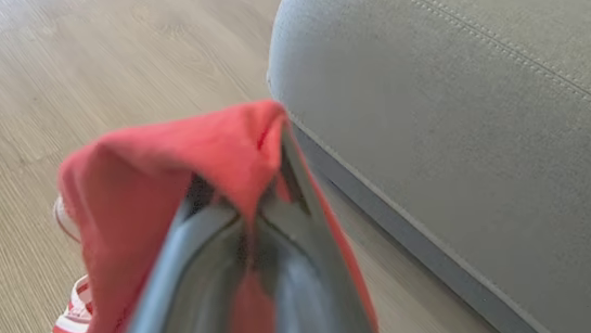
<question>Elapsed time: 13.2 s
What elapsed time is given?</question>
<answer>The elapsed time given is 13.2 s.</answer>
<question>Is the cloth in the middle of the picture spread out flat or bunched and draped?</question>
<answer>The cloth is bunched and draped.</answer>
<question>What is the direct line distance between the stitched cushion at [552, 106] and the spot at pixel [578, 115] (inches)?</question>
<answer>0.8 inches</answer>
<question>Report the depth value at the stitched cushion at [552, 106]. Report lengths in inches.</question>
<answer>17.6 inches</answer>
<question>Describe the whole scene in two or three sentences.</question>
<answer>A grey gripper holds a piece of red fabric above a light wood-look floor. A grey upholstered piece of furniture with a stitched seam fills the right side. Part of something red and white shows at the lower left edge.</answer>
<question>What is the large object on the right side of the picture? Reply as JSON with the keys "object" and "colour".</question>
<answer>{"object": "upholstered furniture, such as a sofa", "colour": "grey"}</answer>
